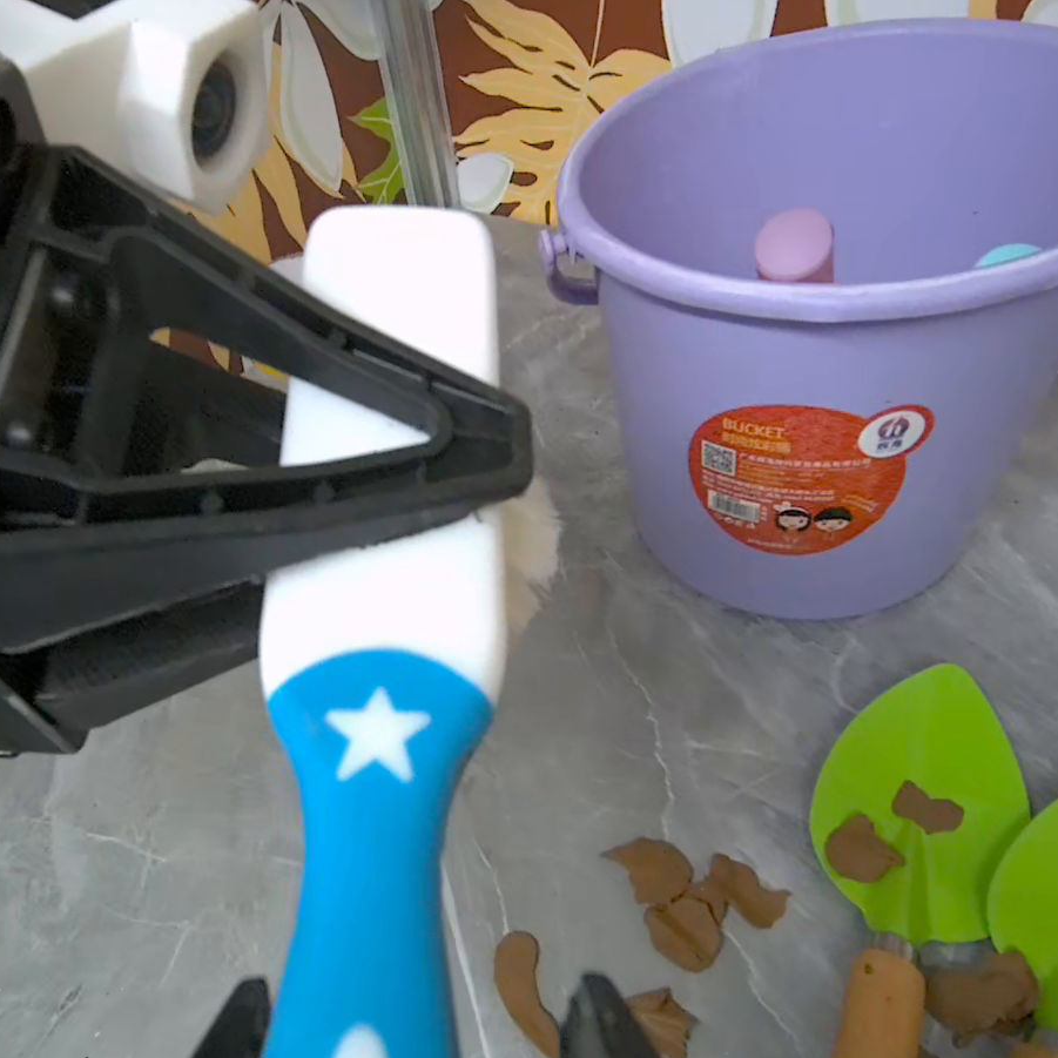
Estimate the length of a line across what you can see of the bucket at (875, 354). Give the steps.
True size ≈ 20.2 cm
Edges: (604, 112), (1043, 399)
Size in pixels = √((1043 − 604)² + (399 − 112)²) = 524 px
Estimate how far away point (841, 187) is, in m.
0.38
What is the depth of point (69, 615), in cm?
10.2
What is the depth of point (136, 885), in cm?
36.3
